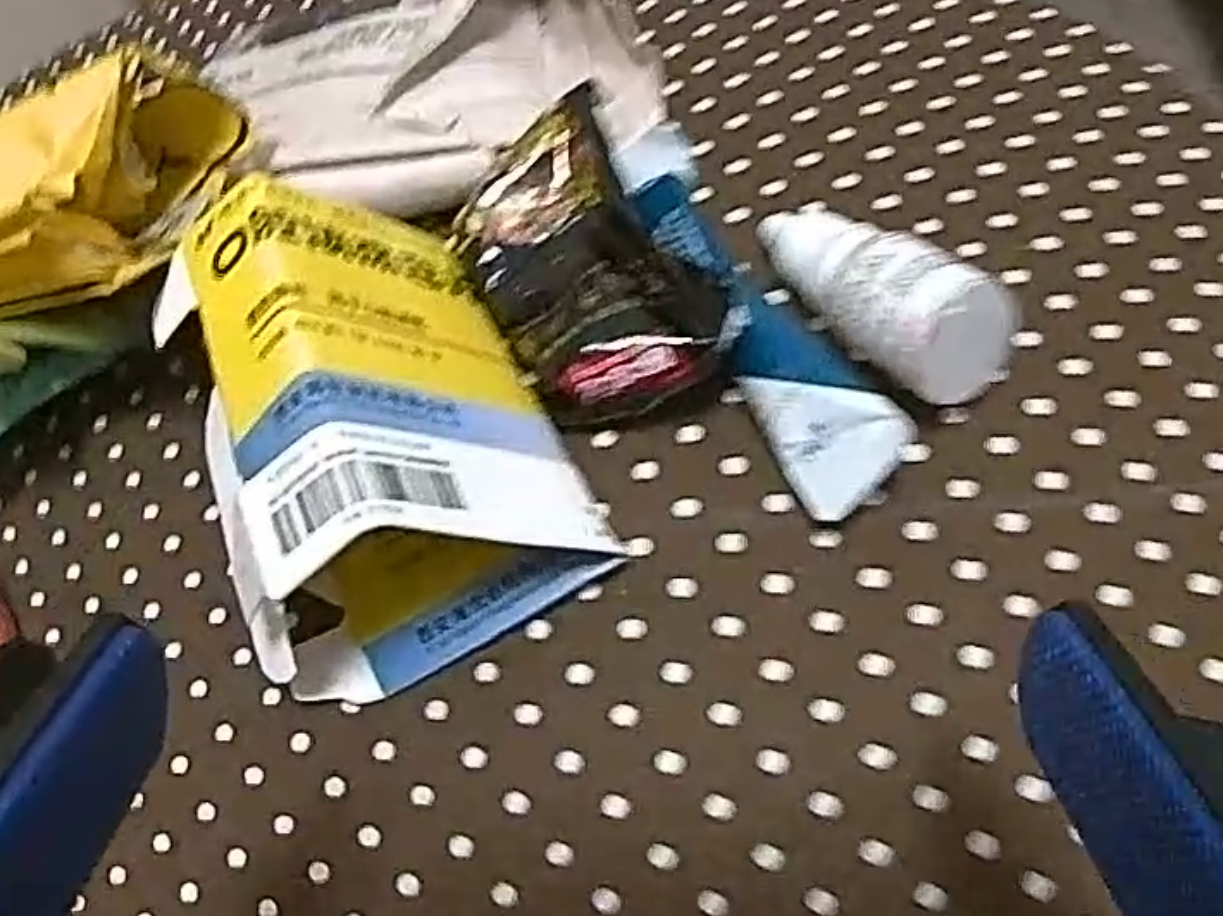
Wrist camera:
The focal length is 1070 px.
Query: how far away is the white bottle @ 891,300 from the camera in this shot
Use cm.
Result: 18.6 centimetres.
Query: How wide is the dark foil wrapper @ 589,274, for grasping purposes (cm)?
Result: 3.7 centimetres.
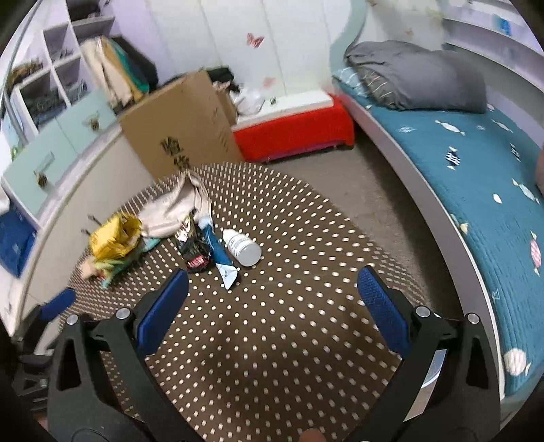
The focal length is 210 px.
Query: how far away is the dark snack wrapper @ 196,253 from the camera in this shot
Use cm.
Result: 21.9 centimetres.
